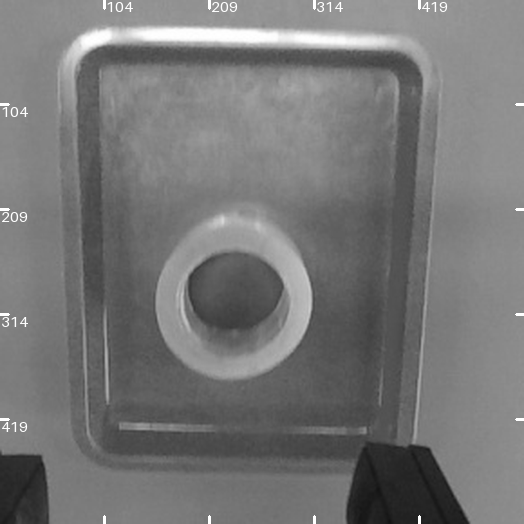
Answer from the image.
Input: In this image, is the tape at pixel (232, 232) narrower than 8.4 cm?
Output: no
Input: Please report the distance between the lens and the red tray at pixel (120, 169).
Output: approximately 51.9 cm
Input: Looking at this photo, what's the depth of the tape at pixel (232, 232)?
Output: approximately 48.2 cm
